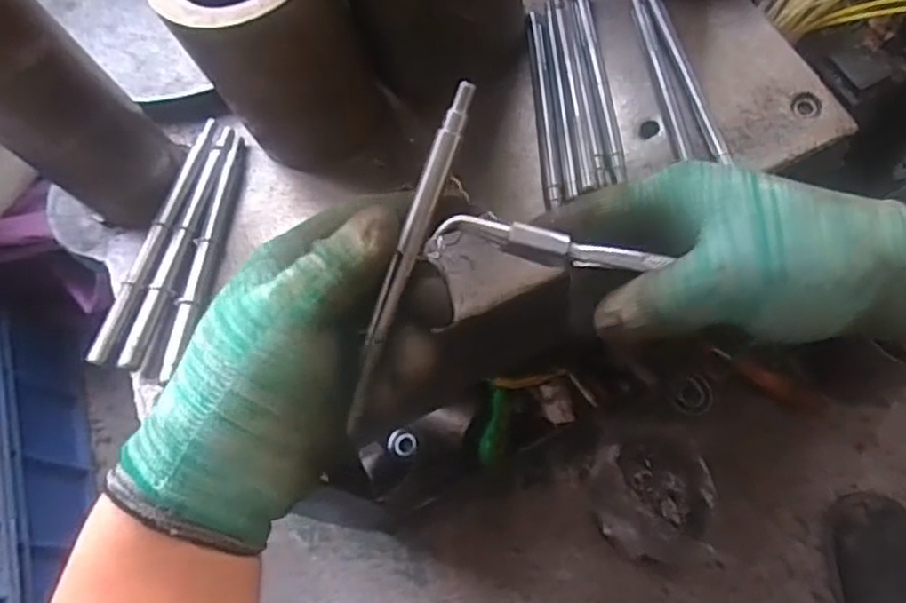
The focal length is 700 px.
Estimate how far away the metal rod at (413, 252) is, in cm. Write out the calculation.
Opposite edges: (466, 81), (346, 433)
Physical size ≈ 16.2 cm
Apparent size = √((466 − 346)² + (433 − 81)²) = 372 px
Distance = focal length × physical size ÷ apparent size = 700 × 16.2 ÷ 372 = 30.5 cm
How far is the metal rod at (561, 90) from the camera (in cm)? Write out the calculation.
Opposite edges: (553, 2), (572, 198)
Physical size ≈ 13.0 cm
Apparent size = √((572 − 553)² + (198 − 2)²) = 197 px
Distance = focal length × physical size ÷ apparent size = 700 × 13.0 ÷ 197 = 46.2 cm
